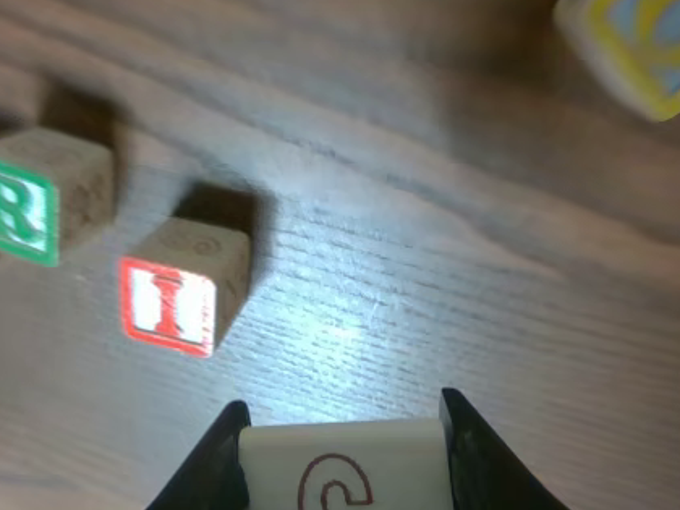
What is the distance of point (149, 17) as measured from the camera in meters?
0.15

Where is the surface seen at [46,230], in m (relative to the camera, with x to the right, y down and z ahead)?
(-0.086, -0.007, 0.151)

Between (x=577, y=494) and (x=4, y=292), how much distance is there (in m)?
0.24

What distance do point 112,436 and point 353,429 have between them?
19.6 centimetres

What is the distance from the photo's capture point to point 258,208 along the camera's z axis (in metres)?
0.17

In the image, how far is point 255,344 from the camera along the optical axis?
0.638 ft

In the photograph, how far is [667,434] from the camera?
0.18 metres

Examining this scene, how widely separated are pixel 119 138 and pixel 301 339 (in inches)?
3.61

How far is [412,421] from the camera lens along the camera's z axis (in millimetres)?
81

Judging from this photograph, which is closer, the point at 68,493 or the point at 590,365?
the point at 590,365

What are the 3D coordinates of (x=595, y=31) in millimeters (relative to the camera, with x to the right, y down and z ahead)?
(50, -44, 103)

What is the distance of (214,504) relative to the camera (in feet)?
0.21

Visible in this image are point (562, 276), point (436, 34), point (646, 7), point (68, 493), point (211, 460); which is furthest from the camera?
point (68, 493)

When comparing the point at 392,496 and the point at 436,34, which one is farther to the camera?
the point at 436,34

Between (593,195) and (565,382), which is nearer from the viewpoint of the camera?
(593,195)

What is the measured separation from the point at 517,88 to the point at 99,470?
245mm

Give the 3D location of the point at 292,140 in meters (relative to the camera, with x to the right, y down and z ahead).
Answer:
(-0.014, -0.034, 0.156)

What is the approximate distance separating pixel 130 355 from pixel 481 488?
0.18 meters

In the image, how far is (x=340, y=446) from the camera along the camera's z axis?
0.08 meters

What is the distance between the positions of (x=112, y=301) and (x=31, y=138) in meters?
0.07

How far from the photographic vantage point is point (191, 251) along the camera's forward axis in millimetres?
158

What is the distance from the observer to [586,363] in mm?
172

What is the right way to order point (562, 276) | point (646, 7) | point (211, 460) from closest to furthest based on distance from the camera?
1. point (211, 460)
2. point (646, 7)
3. point (562, 276)
